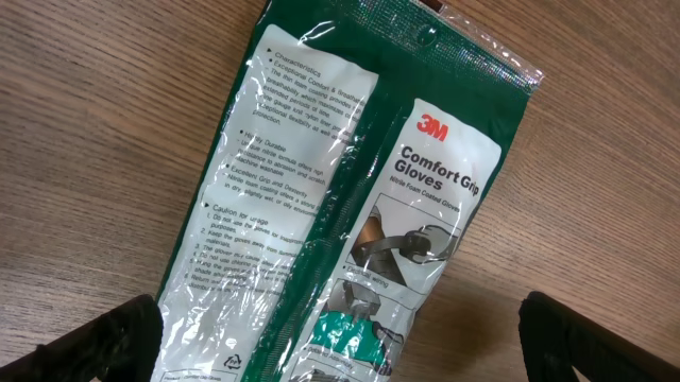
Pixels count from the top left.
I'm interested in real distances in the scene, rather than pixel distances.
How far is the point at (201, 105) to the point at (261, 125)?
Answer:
3.0 centimetres
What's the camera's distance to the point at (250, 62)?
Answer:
13.9 centimetres
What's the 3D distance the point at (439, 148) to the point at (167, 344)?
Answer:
15.1 centimetres
